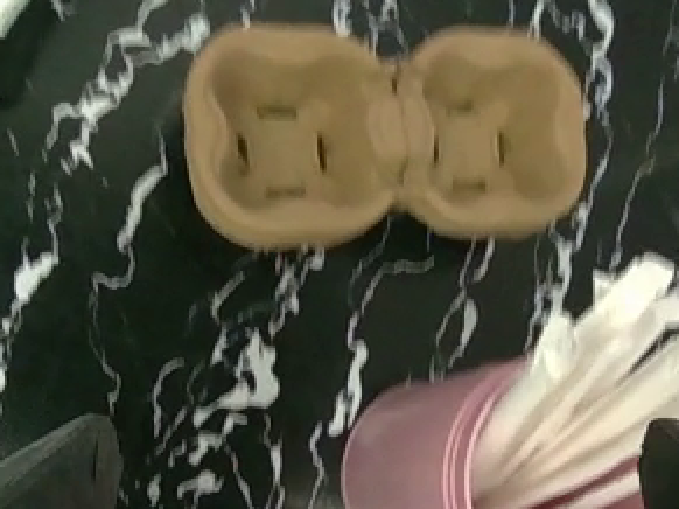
Q1. the surface at <159, 286> vs the surface at <628, 183>, which is further away
Tell me briefly.
A1. That's the surface at <628, 183>.

Q2. What is the direct line distance between the surface at <556, 180> and the surface at <628, 183>? Tell me briefly.
A2. Close to 4.6 inches.

Q3. For this image, determine the depth of the surface at <87, 82>. Tell me briefly.
A3. The surface at <87, 82> sits about 19.7 inches away.

Q4. Give me the range from the camera to the surface at <556, 180>. Tell me briefly.
A4. The camera is 19.7 inches from the surface at <556, 180>.

Q5. How far off is the surface at <533, 248> from whoever took this picture? Tell me briefly.
A5. About 22.1 inches.

